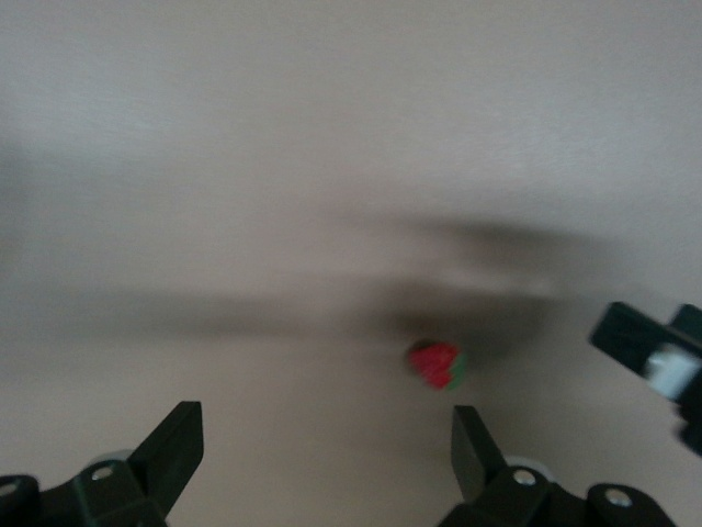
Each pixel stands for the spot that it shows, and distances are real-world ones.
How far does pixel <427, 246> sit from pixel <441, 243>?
0.010 meters
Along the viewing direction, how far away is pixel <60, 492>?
0.106 meters
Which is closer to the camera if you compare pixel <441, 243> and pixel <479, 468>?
pixel <479, 468>
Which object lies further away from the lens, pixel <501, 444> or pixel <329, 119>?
pixel <501, 444>
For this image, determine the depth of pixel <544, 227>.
0.286 meters
